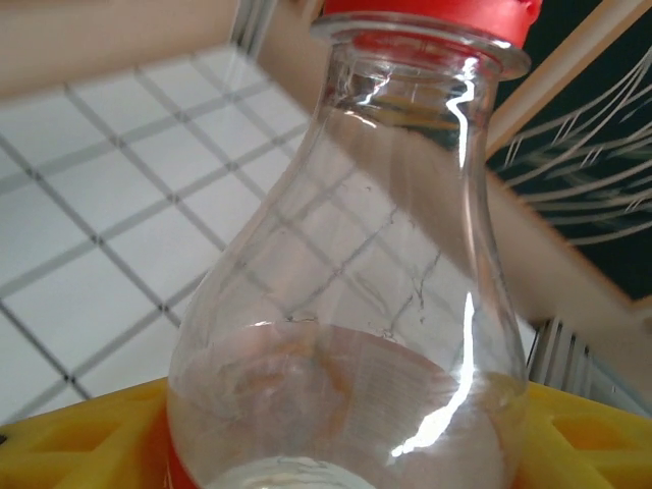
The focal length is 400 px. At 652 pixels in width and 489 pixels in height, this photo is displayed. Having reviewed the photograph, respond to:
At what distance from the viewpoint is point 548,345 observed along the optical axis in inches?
25.14

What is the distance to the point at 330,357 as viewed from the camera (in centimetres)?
6.7

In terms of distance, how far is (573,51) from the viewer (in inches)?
19.14

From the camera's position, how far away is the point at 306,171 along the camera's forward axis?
8.2 cm

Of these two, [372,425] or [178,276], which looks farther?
[178,276]

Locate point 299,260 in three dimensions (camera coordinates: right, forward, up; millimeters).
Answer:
(-5, 75, -2)

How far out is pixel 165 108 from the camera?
0.55 metres

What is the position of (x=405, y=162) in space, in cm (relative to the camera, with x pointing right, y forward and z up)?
(1.6, 7.7, 1.6)

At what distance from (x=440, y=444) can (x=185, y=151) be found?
0.53 m

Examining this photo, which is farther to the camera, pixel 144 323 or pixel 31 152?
pixel 31 152

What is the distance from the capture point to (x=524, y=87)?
1.756ft

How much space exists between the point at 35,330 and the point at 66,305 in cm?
3.2

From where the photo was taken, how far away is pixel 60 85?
0.50 metres

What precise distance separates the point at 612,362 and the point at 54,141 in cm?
87.4

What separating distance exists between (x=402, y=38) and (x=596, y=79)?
21.72 inches

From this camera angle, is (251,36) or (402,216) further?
(251,36)

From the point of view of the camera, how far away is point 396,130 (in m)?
0.08

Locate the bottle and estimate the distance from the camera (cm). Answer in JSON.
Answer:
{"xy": [346, 306], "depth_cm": 7.0}
